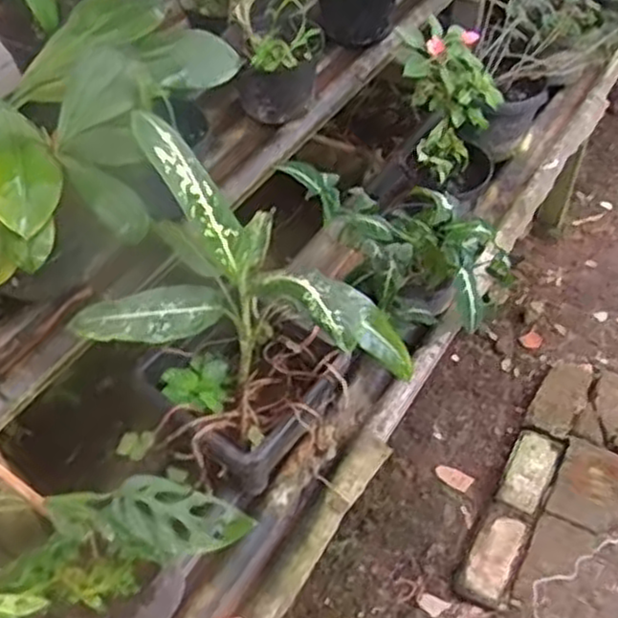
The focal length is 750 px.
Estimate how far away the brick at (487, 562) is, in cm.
159.0
